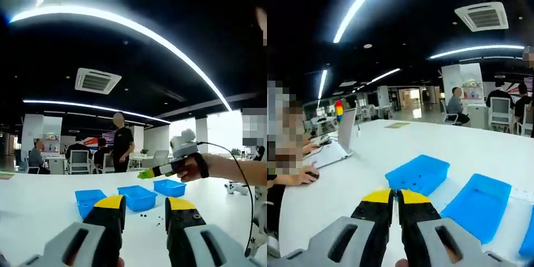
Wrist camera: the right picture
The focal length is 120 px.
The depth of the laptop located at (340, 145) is 75.1 cm.
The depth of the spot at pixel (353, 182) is 37.6 cm.
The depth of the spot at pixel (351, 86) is 497.5 cm.
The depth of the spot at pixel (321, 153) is 64.4 cm.
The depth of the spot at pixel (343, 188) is 34.1 cm.
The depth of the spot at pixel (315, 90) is 414.3 cm.
